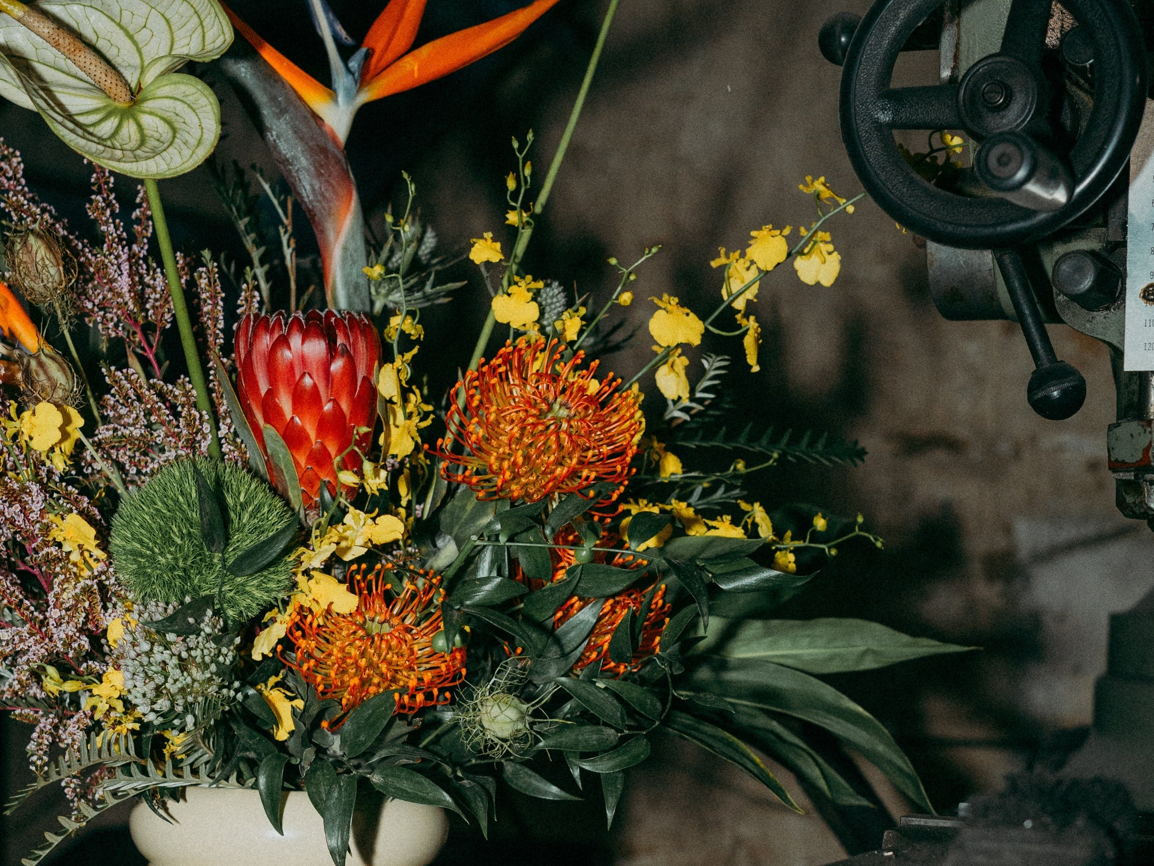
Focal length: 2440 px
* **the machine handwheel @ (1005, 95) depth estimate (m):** 1.24
